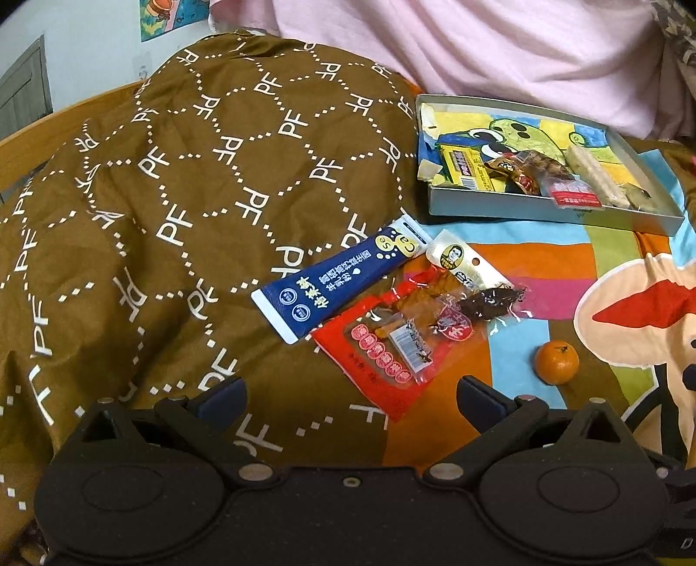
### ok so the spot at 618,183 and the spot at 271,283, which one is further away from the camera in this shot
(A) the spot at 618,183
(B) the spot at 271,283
(A) the spot at 618,183

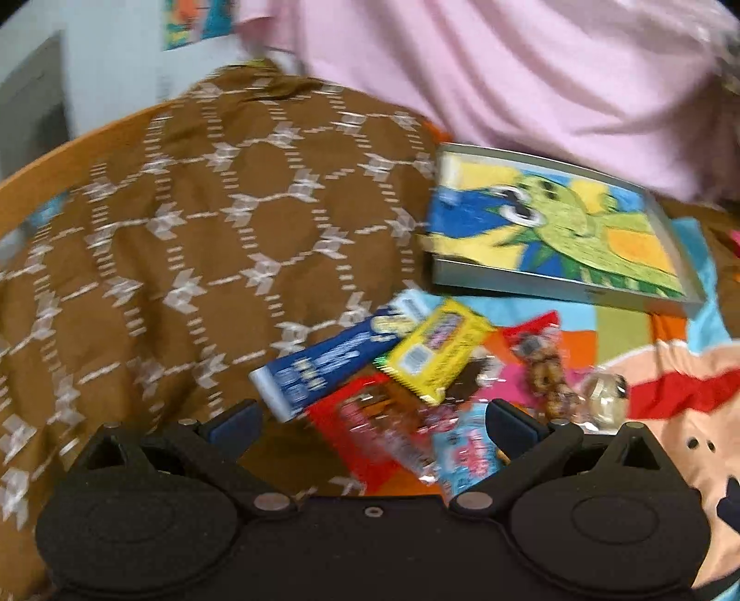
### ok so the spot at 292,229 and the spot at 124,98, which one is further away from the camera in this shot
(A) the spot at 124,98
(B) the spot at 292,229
(A) the spot at 124,98

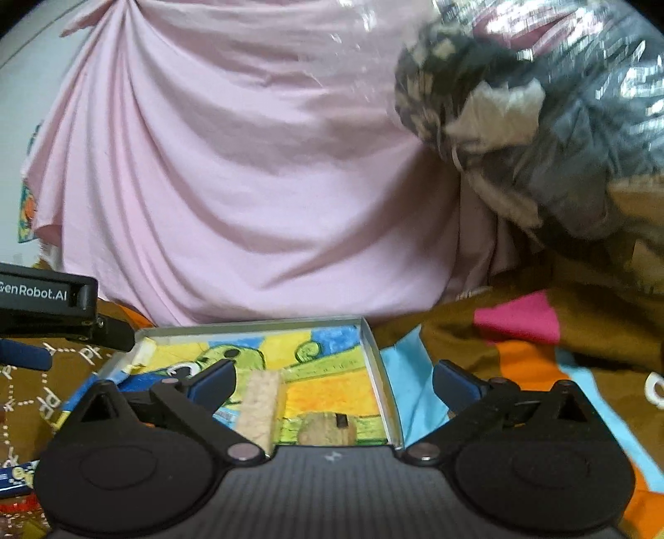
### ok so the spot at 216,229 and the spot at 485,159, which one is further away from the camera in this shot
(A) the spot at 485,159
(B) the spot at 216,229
(B) the spot at 216,229

